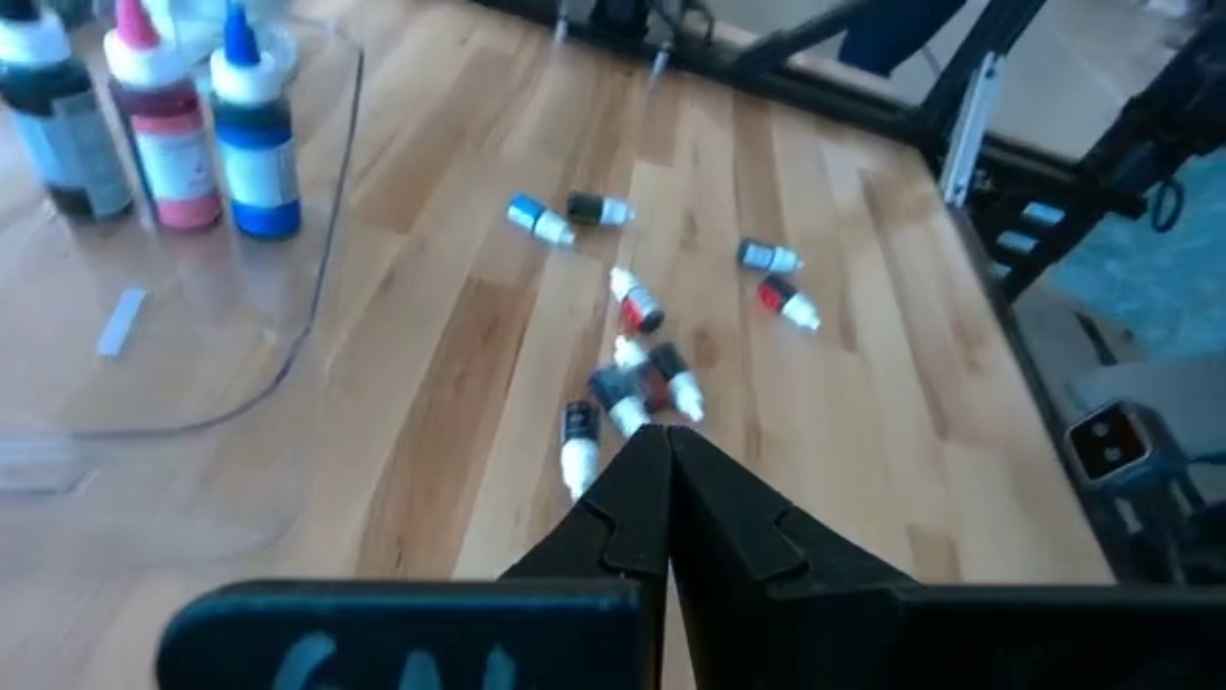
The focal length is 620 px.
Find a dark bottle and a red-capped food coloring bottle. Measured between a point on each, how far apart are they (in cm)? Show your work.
Dark bottle: at (48, 94), depth: about 27.8 cm
Red-capped food coloring bottle: at (156, 94), depth: about 28.4 cm
Difference across the image: about 4.4 cm
Depth difference = 28.4 - 27.8 = 0.6 cm
Distance = sqrt(difference across the image^2 + depth difference^2) = sqrt(4.4^2 + 0.6^2) = 4.4 cm
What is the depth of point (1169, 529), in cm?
35.6
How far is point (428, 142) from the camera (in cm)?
46.0
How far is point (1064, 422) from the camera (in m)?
0.42
